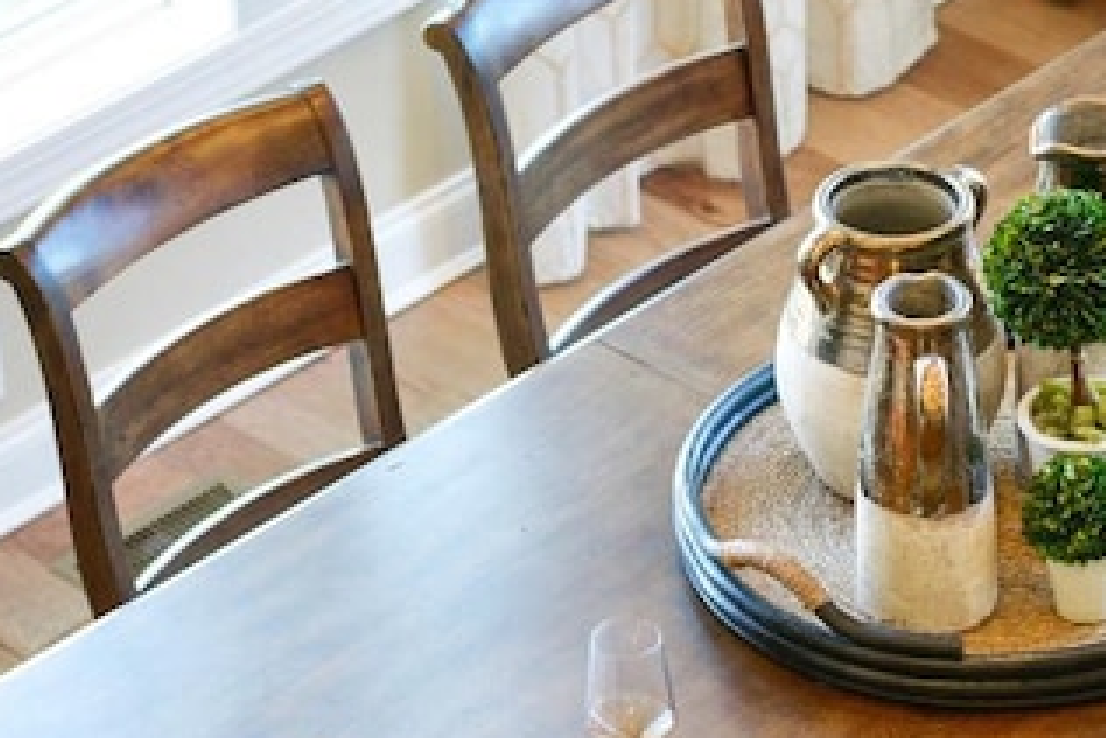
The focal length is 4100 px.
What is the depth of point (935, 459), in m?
3.416
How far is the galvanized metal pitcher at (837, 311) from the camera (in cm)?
357.6
